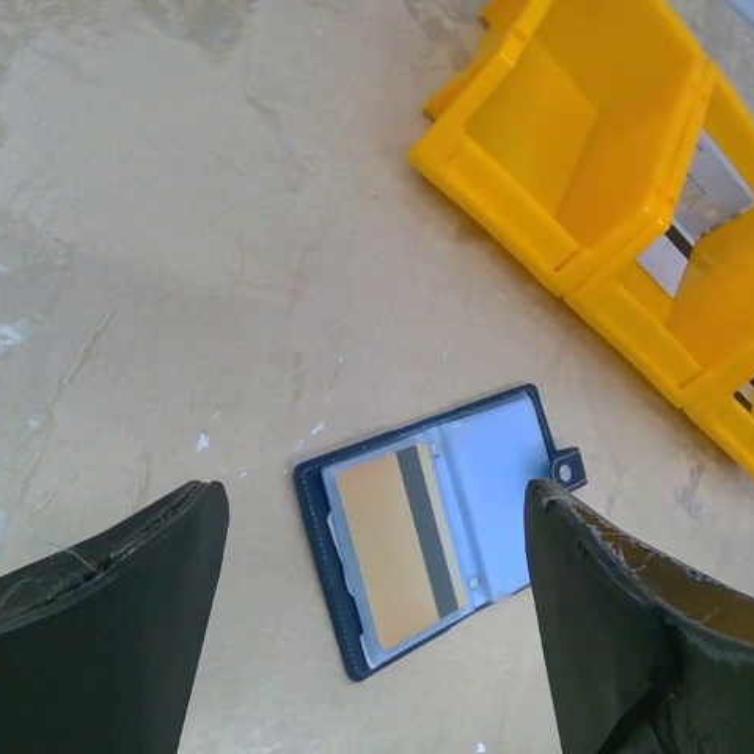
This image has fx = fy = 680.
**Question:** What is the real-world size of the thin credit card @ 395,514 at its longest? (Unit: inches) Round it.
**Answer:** approximately 3 in

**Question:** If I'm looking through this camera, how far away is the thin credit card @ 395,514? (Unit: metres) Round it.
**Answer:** approximately 0.32 m

